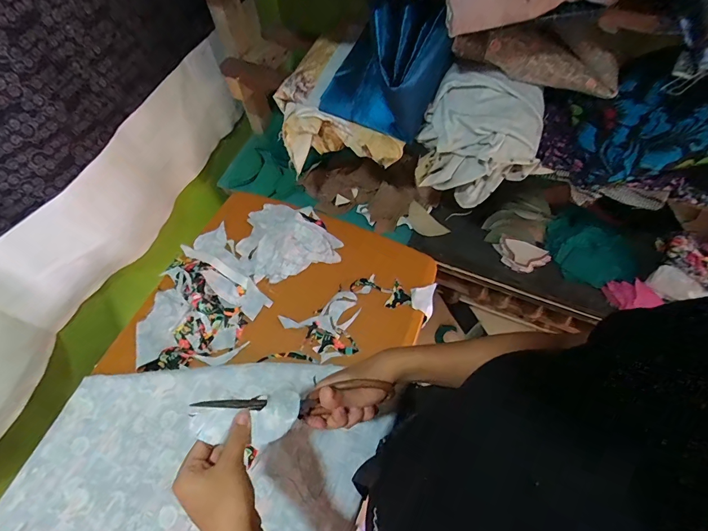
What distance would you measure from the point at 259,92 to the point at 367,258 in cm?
50.3

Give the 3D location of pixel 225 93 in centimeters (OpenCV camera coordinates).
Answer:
(-32.8, -43.8, 94.6)

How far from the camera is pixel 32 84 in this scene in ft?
1.783

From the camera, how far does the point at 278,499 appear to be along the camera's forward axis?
529 mm

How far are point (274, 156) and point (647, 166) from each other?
0.782m

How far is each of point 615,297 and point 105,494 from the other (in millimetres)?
980

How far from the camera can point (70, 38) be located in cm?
57.8

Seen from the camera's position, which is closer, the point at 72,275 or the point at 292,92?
the point at 292,92

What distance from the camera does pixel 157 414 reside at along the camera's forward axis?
588 mm

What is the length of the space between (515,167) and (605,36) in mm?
197

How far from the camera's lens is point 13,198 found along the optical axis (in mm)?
579

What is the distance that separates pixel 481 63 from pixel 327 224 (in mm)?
389

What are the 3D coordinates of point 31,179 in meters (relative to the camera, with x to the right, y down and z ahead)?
(-0.510, -0.136, 0.588)

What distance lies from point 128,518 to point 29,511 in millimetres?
151

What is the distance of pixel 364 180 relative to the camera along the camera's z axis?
0.927m

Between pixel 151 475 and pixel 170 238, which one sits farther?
pixel 170 238

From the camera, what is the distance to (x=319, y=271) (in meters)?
0.721

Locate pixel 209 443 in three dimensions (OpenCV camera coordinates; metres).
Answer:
(-0.141, 0.173, 0.362)

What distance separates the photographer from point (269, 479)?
0.541 metres

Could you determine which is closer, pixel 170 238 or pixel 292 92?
pixel 292 92

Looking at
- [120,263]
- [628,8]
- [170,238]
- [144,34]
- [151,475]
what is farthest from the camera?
[170,238]

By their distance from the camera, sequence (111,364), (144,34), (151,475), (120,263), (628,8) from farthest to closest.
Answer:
(120,263) → (144,34) → (111,364) → (151,475) → (628,8)

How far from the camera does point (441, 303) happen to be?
1.382 metres
